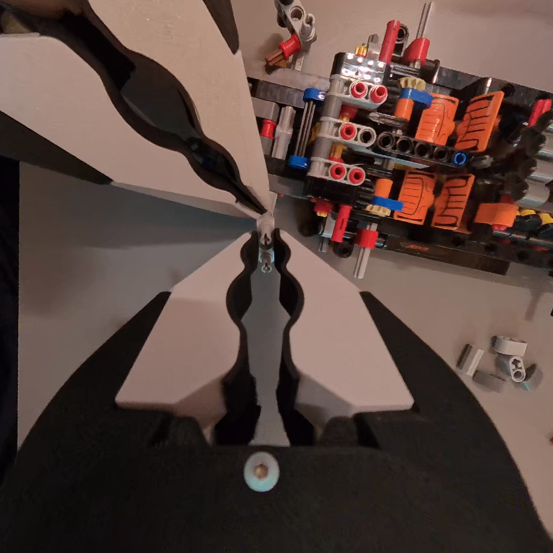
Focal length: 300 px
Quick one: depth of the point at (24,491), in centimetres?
The camera is 5.0cm from the point at (24,491).

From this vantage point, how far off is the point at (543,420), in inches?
Looks like 7.5in.

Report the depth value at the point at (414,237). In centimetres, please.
Roughly 15.2cm from the viewpoint.

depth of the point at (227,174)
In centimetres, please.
12.8cm.

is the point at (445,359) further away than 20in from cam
no

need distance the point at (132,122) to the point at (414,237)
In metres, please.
It comes to 0.132m.

